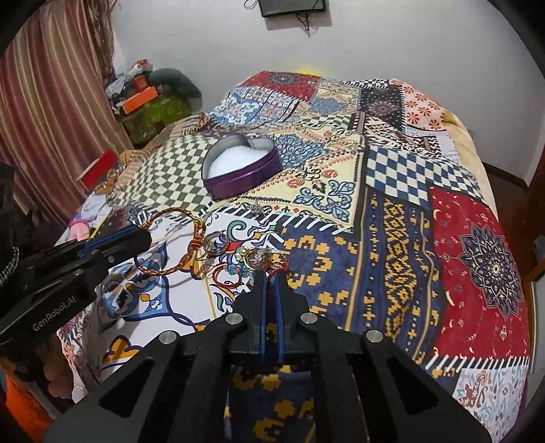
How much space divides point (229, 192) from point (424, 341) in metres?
0.242

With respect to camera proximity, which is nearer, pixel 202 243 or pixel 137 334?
pixel 137 334

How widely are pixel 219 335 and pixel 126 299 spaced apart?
0.111 m

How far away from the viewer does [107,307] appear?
0.402ft

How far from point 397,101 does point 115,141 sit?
1.934 meters

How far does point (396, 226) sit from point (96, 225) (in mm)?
833

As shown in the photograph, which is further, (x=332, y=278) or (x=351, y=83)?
(x=351, y=83)

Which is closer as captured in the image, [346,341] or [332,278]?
[346,341]

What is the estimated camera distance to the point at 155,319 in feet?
0.379

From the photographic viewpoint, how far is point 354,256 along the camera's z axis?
13.5 centimetres

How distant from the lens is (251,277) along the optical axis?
0.138 m

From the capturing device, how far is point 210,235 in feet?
0.571

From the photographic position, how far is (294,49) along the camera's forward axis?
0.981 m

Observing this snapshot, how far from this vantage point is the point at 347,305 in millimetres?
112

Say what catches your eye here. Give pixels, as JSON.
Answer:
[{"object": "thin red cord bracelet", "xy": [278, 268]}, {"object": "braided bracelet", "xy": [173, 245]}, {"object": "striped curtain", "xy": [51, 95]}]

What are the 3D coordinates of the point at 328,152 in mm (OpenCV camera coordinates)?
(77, -89, 237)

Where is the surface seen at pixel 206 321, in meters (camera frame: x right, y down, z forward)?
(-0.035, 0.056, 0.112)

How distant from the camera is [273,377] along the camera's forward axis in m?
0.079
